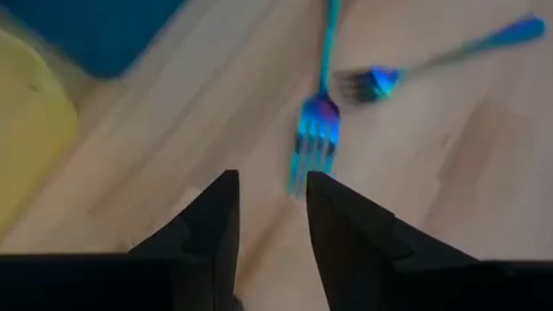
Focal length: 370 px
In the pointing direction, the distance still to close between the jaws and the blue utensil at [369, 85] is 15 centimeters.
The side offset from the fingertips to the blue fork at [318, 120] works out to 3 centimeters to the right.
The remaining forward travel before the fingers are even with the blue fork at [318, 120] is 12 centimeters.
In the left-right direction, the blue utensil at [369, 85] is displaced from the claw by 7 centimeters to the right.
